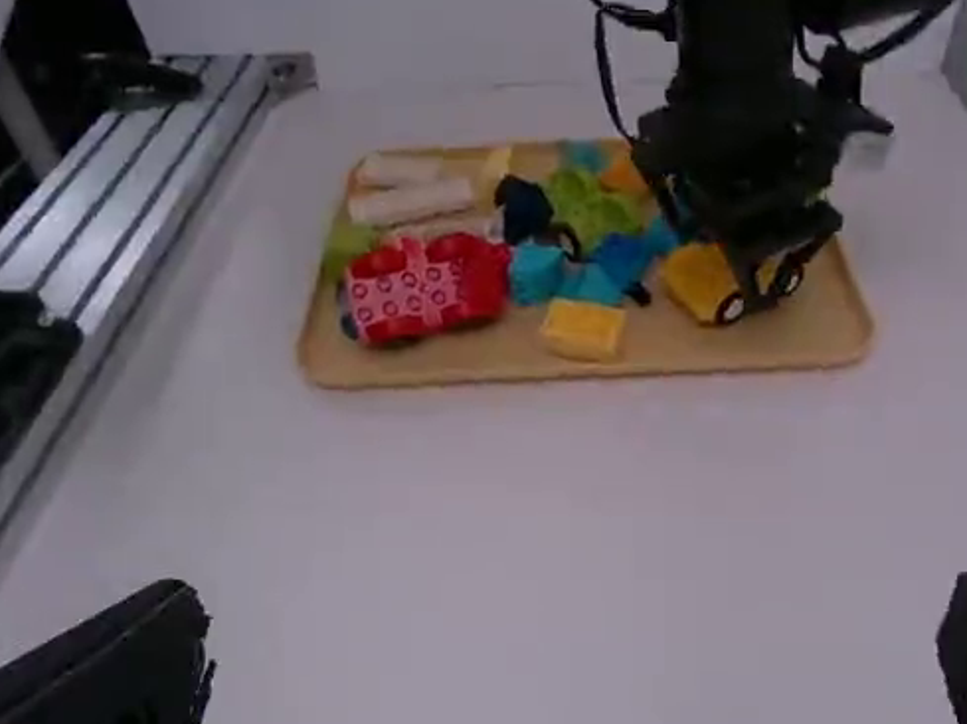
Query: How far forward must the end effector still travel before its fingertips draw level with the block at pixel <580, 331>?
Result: About 373 millimeters.
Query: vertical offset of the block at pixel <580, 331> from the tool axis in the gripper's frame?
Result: 139 millimeters down.
